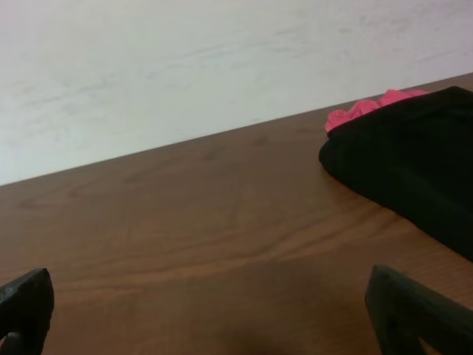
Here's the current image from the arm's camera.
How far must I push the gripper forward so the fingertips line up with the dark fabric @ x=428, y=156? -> To be level with the dark fabric @ x=428, y=156, the gripper must still advance 27.4 cm.
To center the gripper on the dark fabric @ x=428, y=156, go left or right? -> To line up with the dark fabric @ x=428, y=156, the gripper must shift right.
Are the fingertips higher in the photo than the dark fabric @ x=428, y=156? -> No.
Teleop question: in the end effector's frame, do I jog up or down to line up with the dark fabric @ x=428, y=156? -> To aim directly at the dark fabric @ x=428, y=156, the end effector must shift, in its own frame, down.
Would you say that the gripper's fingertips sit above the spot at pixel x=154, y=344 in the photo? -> Yes.
